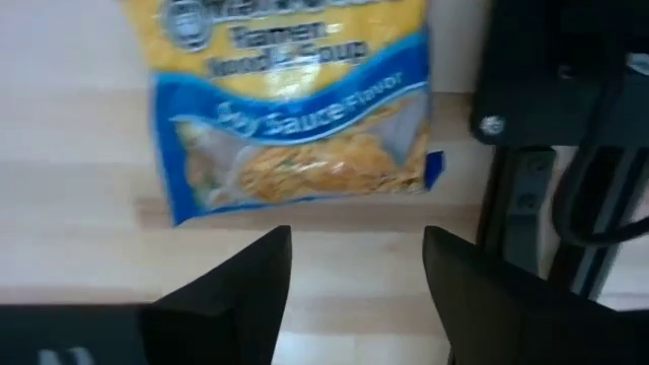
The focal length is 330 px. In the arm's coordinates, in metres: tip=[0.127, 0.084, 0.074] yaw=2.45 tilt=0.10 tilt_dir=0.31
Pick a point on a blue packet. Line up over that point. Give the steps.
Blue packet: pixel (295, 122)
Spot straight below the gripper: (355, 179)
Error right in the image ≈ -0.027 m
Error up in the image ≈ 0.027 m
Image right, in the arm's axes = (cos(yaw), sin(yaw)) = (cos(2.45), sin(2.45)) = (-0.770, 0.638)
Image up, in the arm's axes = (-sin(yaw), cos(yaw)) = (-0.638, -0.770)
Move = error right · image right + error up · image up = -0.027 · (-0.770, 0.638) + 0.027 · (-0.638, -0.770) = (0.004, -0.038) m
Target = tip + move = (0.127, 0.084) + (0.004, -0.038) = (0.131, 0.046) m
Distance to move = √(0.004² + (-0.038)²) = 0.038 m
Already lined up (within 0.02 m)? 0.038 ≥ 0.02, so no
